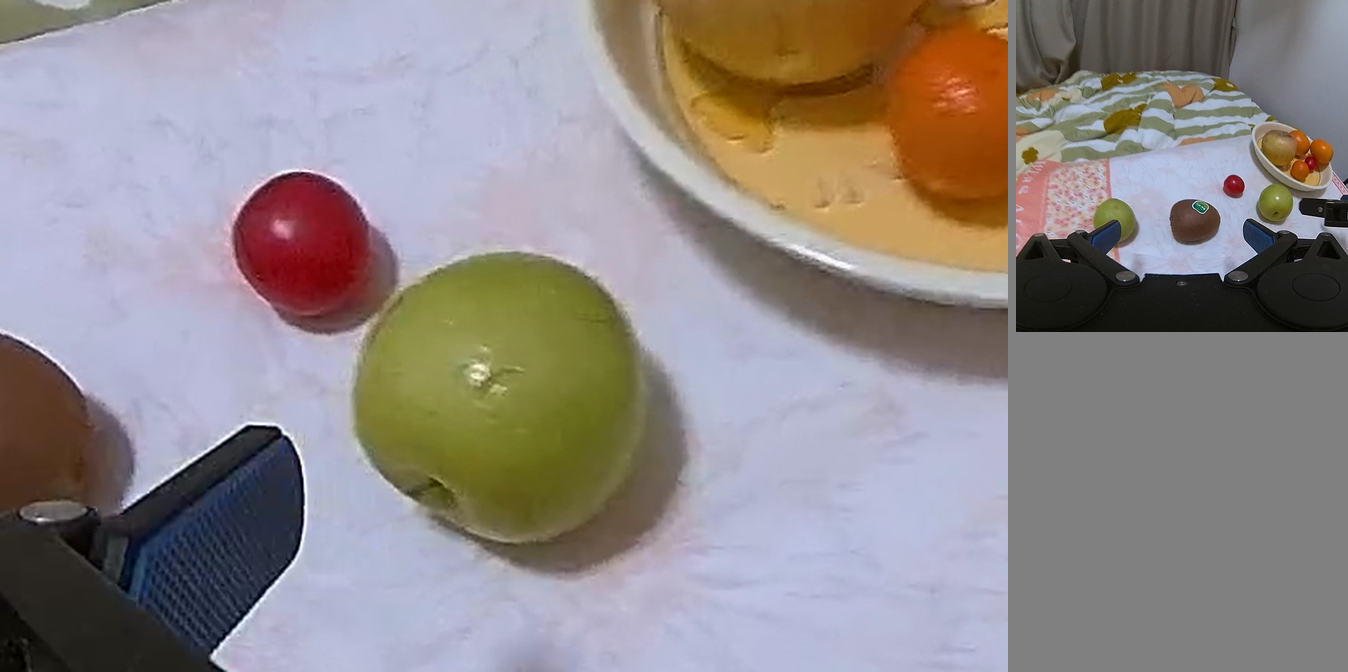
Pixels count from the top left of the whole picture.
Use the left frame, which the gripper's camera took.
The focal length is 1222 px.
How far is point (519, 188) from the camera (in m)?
0.287
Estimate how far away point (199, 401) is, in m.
0.256
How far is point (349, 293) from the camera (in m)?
0.262
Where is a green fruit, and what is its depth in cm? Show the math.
Pixel: (502, 399)
Edge pixels: (387, 303), (626, 483)
Span in pixels = sqrt((626 - 387)^2 + (483 - 303)^2) = 299 px
Actual span ≈ 5.4 cm
Distance from the camera = focal length * actual span / span in pixels = 1222 * 5.4 / 299 = 22.1 cm
